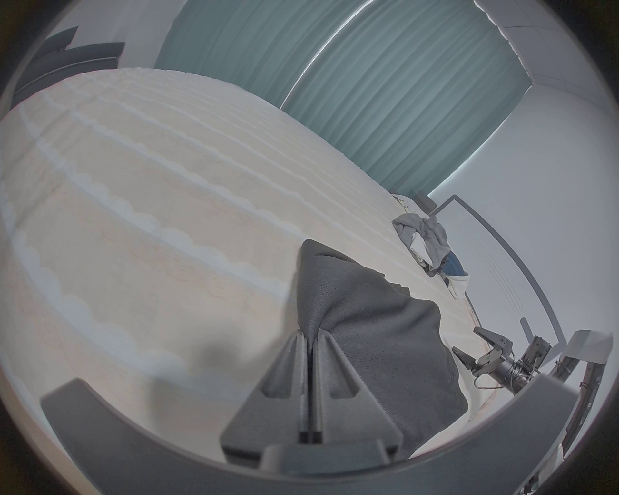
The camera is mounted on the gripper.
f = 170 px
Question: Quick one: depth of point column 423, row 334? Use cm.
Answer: About 18.7 cm.

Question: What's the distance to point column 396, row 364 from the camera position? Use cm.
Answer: 13.2 cm or so.

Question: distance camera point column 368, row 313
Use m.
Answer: Somewhere near 0.148 m.

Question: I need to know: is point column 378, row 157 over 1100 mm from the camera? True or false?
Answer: True.

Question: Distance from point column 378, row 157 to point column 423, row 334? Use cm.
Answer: approx 165.5 cm

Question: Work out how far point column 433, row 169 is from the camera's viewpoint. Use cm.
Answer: The camera is 139.2 cm from point column 433, row 169.

